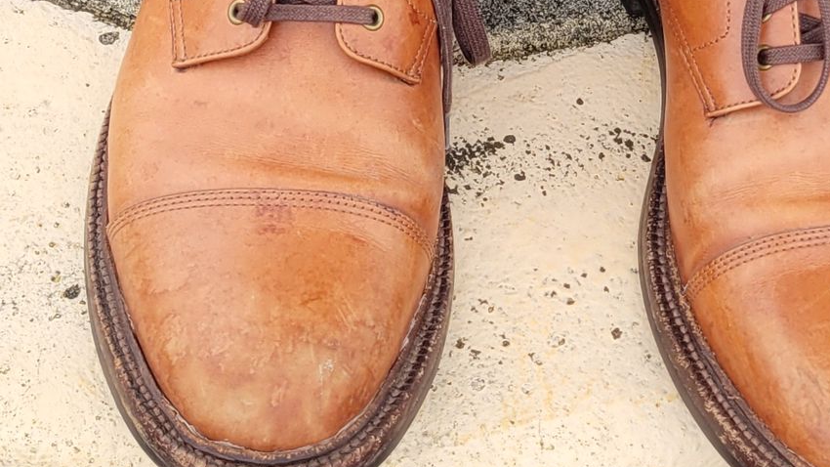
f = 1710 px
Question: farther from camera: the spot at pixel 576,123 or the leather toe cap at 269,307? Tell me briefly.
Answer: The spot at pixel 576,123 lies farther out.

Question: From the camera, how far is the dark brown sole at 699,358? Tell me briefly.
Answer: 55.3 cm from the camera.

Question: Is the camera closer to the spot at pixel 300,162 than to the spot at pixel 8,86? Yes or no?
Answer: Yes.

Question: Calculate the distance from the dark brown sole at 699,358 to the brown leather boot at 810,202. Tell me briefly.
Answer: It comes to 6.2 cm.

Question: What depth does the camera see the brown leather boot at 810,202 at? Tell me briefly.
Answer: Around 55.1 cm.

